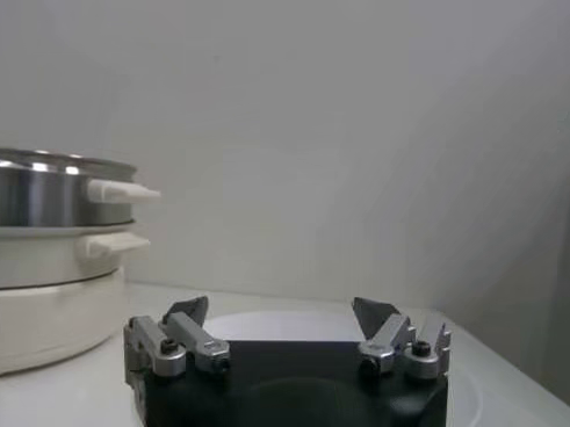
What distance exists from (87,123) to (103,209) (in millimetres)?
419

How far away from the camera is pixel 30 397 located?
0.33 m

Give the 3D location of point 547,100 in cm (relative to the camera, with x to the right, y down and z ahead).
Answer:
(49.7, -21.5, 74.5)

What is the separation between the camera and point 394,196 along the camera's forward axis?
0.76 meters

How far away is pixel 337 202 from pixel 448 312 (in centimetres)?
31.5

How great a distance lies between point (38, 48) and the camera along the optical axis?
73.7cm

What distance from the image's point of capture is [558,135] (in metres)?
0.75

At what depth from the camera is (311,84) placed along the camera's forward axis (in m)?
0.74

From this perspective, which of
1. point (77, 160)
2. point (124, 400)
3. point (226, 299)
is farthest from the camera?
point (226, 299)

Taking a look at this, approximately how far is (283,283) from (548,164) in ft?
1.84

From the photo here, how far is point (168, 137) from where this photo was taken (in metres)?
0.75

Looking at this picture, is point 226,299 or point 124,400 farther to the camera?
point 226,299

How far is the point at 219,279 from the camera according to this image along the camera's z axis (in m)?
0.76

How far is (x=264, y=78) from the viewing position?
2.427 ft

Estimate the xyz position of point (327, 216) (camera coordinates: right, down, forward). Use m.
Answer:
(0.084, 0.006, 0.758)

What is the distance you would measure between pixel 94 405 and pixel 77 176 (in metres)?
0.22

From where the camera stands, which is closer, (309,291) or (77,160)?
(77,160)
